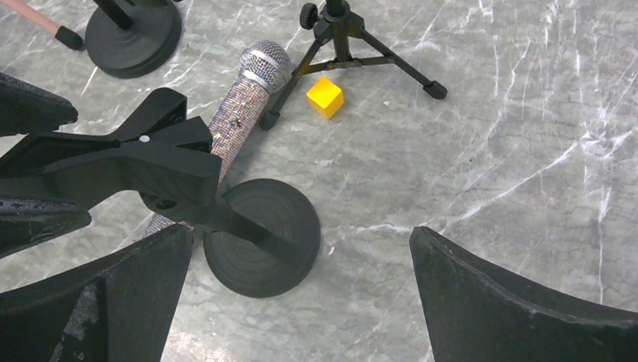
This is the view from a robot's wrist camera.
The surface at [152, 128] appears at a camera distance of 15.9 centimeters.
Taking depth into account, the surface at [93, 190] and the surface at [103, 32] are 37.2 centimeters apart.
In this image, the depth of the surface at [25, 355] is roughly 6.5 centimeters.
